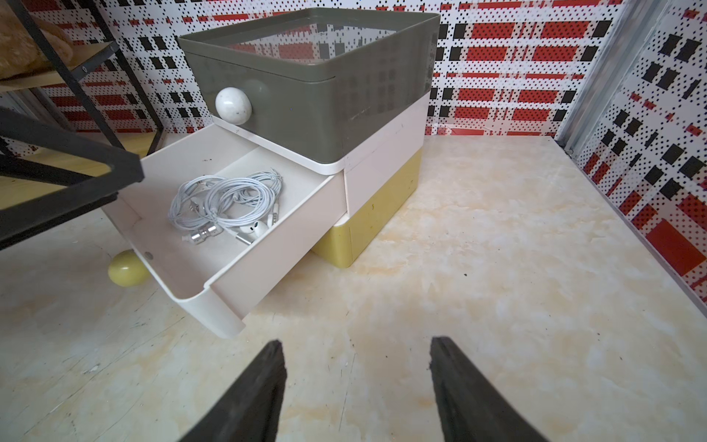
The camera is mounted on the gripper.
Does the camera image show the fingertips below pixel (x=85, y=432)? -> No.
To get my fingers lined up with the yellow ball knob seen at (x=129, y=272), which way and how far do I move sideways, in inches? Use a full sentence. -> The left/right displacement of the yellow ball knob seen at (x=129, y=272) relative to the tool tip is 7.3 in to the left.
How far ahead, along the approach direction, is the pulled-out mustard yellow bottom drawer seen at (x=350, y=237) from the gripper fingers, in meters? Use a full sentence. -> Only counting the approach direction, the pulled-out mustard yellow bottom drawer seen at (x=350, y=237) is forward of the fingertip plane by 0.178 m.
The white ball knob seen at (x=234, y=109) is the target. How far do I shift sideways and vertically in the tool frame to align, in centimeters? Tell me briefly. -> It's 10.7 cm to the left and 7.0 cm up.
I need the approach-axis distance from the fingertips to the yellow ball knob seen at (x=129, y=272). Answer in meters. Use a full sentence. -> Looking down the gripper's axis, the fingertips are behind the yellow ball knob seen at (x=129, y=272) by 0.095 m.
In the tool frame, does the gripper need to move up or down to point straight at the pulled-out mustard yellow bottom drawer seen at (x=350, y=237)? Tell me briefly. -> Shift down.
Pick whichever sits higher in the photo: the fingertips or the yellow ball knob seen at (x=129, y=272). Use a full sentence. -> In the photo, the yellow ball knob seen at (x=129, y=272) appears higher than the fingertips.
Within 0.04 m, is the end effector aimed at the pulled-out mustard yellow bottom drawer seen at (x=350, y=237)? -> no
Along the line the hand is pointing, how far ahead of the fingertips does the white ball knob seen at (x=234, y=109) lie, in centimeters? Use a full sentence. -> The forward distance from the fingertips along the approach axis to the white ball knob seen at (x=234, y=109) is 16.5 cm.
